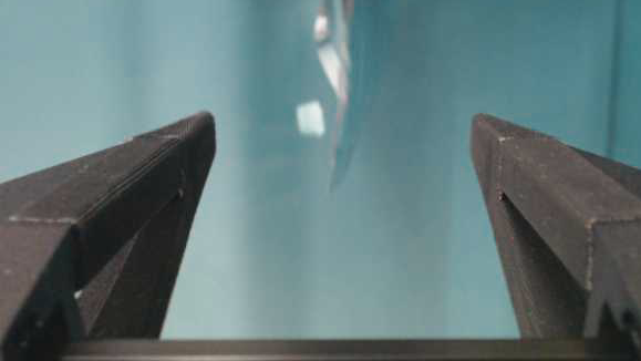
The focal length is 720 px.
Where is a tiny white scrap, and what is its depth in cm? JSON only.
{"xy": [312, 117], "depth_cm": 36.0}
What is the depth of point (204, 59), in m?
0.35
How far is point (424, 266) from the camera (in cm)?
38.1
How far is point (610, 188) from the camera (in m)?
0.10
